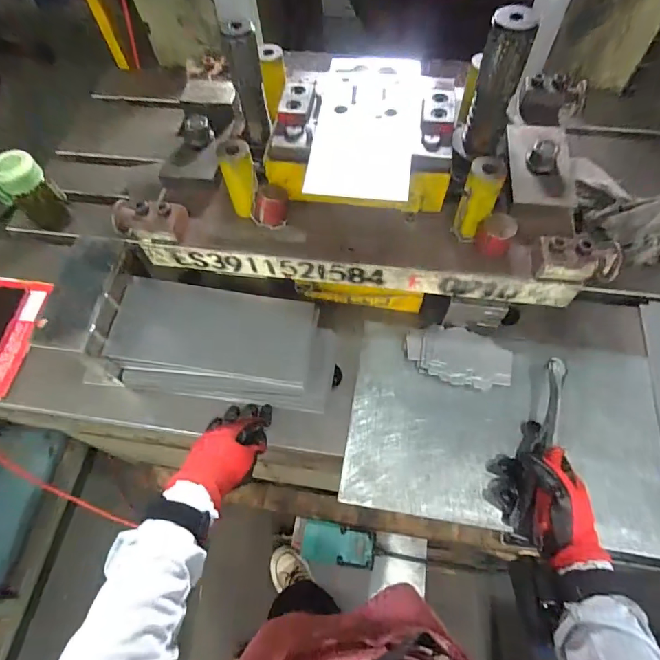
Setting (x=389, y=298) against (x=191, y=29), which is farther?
(x=191, y=29)

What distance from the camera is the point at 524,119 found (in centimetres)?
65.4

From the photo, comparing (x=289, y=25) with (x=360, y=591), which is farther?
(x=289, y=25)

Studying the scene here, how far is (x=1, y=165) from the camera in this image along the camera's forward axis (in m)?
0.671

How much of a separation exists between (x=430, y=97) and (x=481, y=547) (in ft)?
3.923

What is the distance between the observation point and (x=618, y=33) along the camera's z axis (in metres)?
0.796

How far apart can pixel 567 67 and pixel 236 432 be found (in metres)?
0.938

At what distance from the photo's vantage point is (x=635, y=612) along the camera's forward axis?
0.384m

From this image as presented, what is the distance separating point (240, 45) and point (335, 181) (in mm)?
189

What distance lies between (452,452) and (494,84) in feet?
1.459

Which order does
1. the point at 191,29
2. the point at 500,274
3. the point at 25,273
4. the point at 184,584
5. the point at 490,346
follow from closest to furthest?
the point at 184,584 → the point at 500,274 → the point at 490,346 → the point at 25,273 → the point at 191,29

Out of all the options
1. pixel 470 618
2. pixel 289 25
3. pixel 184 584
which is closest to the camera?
pixel 184 584

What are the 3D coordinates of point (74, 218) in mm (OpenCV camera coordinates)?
(-463, -201, 765)

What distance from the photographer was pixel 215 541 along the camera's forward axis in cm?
128.0

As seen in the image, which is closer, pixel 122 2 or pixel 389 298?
pixel 389 298

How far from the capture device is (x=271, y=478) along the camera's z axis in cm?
111.9

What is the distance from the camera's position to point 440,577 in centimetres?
128.9

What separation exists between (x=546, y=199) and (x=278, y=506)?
3.441ft

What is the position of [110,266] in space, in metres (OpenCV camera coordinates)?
(-0.289, -0.084, 0.556)

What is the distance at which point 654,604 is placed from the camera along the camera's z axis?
141.5 cm

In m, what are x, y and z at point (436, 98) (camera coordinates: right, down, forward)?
(0.136, -0.296, 0.540)

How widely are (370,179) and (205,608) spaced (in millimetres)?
1289

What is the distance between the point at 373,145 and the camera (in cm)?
52.2
